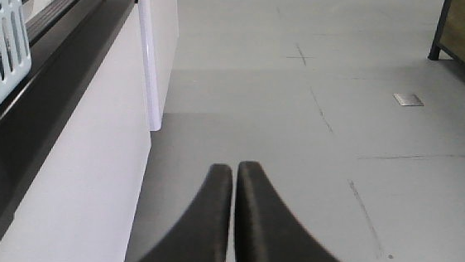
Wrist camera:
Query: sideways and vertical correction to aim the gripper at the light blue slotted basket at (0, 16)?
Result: To aim the arm at the light blue slotted basket at (0, 16), jog it 183 millimetres left and 5 millimetres up.
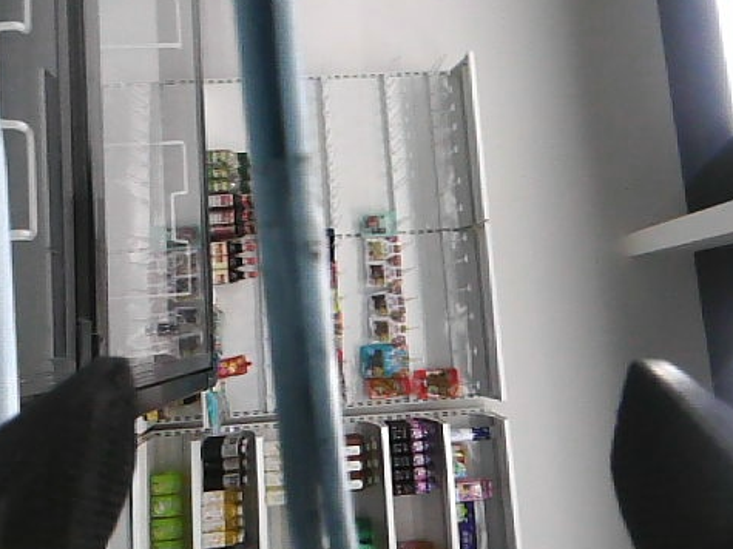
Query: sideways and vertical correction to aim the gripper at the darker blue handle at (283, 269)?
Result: To aim the arm at the darker blue handle at (283, 269), jog it 15 millimetres left and 28 millimetres up.
